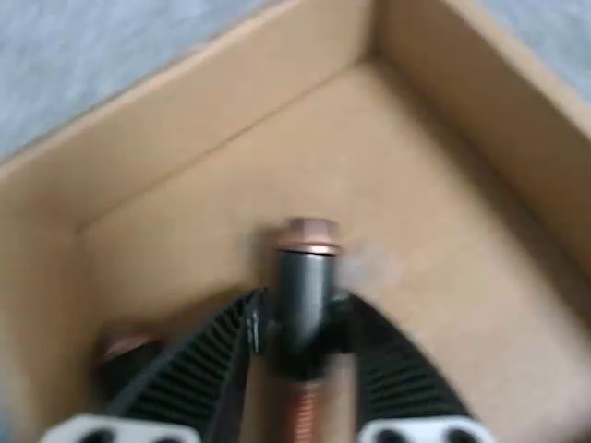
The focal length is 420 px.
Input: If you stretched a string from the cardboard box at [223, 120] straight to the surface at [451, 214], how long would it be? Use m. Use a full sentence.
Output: distance from the cardboard box at [223, 120] to the surface at [451, 214] is roughly 0.091 meters
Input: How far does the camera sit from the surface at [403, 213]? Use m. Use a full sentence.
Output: Relative to the camera, the surface at [403, 213] sits at a depth of 0.151 meters.
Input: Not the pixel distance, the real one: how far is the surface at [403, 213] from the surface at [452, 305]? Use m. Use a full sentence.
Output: Going straight from the surface at [403, 213] to the surface at [452, 305] covers 0.036 meters.
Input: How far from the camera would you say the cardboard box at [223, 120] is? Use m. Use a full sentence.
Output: The cardboard box at [223, 120] is at a depth of 0.158 meters.
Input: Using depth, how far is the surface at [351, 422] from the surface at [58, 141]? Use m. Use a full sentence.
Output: The distance of the surface at [351, 422] from the surface at [58, 141] is about 0.124 meters.
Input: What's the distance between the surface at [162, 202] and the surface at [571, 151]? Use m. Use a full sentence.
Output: In the real scene, the surface at [162, 202] and the surface at [571, 151] are separated by 0.140 meters, point to point.
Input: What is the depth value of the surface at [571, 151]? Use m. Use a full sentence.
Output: From where the picture was taken, the surface at [571, 151] is about 0.116 meters away.
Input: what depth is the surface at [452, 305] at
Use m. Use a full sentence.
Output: The surface at [452, 305] has a depth from the camera of 0.138 meters.
